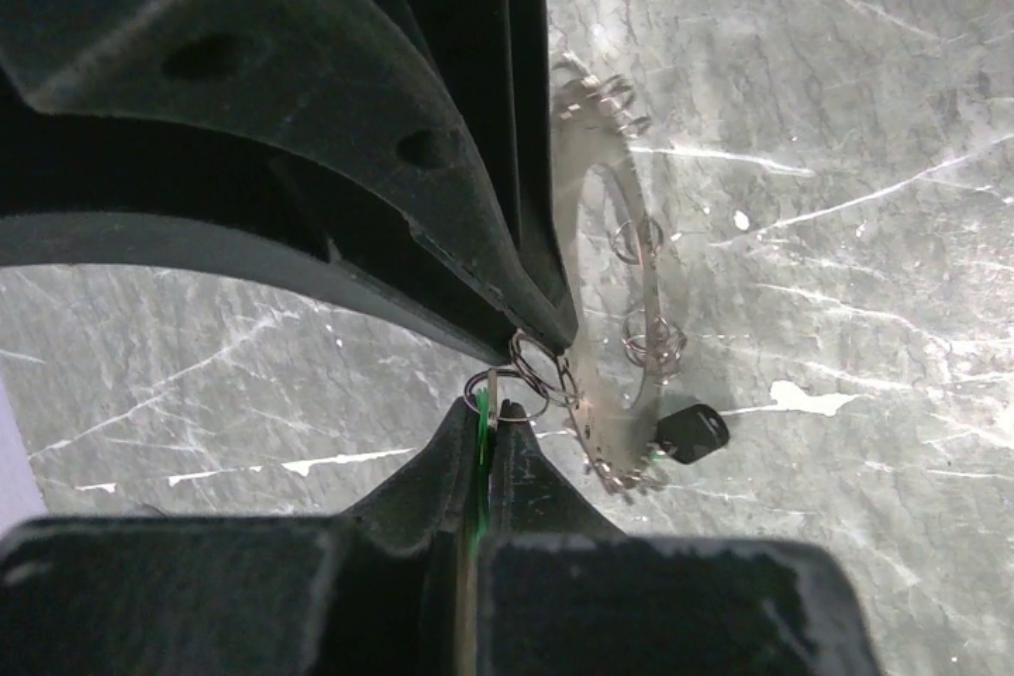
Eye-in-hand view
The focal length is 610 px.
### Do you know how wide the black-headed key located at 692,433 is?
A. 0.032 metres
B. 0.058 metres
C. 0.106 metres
A

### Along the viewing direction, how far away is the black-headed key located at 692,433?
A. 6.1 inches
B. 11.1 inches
B

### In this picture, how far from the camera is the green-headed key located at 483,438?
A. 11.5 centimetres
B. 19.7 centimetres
A

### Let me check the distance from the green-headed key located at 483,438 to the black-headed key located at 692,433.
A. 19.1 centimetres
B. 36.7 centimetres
A

